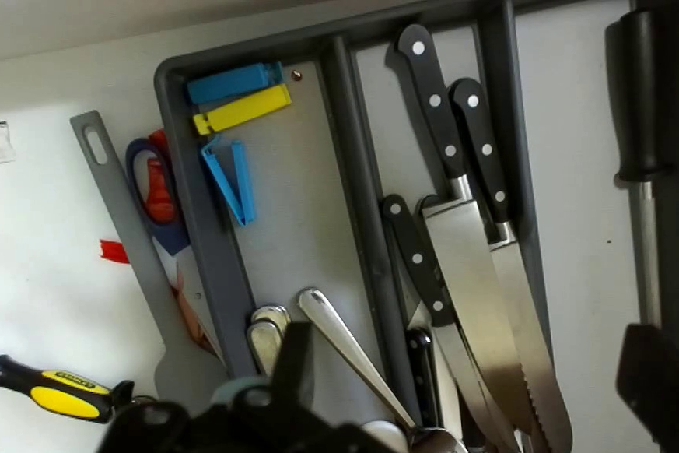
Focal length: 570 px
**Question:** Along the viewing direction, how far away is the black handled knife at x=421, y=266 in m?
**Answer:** 0.409m

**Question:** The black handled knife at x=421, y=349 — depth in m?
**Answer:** 0.431m

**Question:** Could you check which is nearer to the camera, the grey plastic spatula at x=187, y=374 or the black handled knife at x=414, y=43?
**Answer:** the black handled knife

